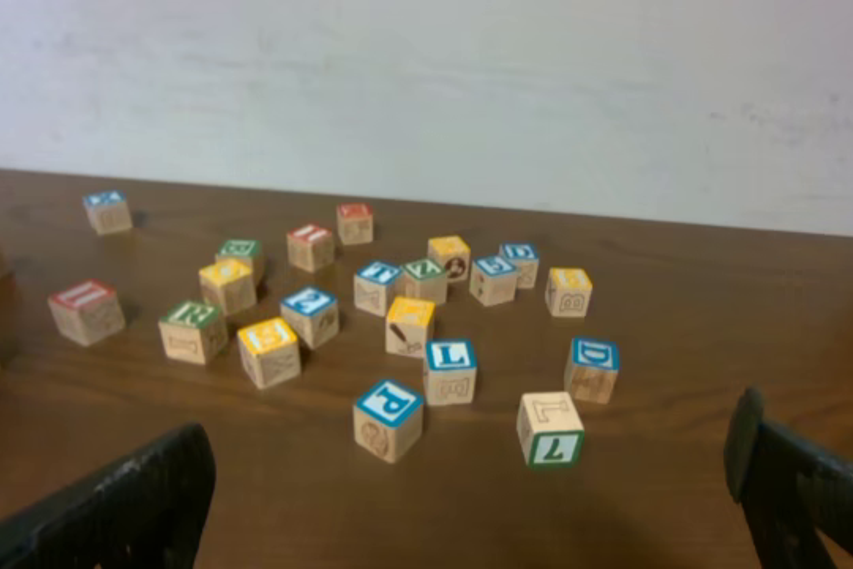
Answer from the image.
**Determine if the block at column 387, row 411 is positioned left of the end effector.
a) No b) Yes**
b

**For alignment with the yellow-faced cube at column 409, row 318, what lateral step should the arm take?
a) left: 4.1 cm b) right: 4.1 cm**
a

**In which direction and by how much should the end effector translate sideways to align with the blue-edged cube at column 447, row 370 (centimetres)?**
left: 1.2 cm

**I'd like the distance from the camera to the block at column 387, row 411.
a) 9.2 cm b) 16.1 cm c) 28.2 cm**
c

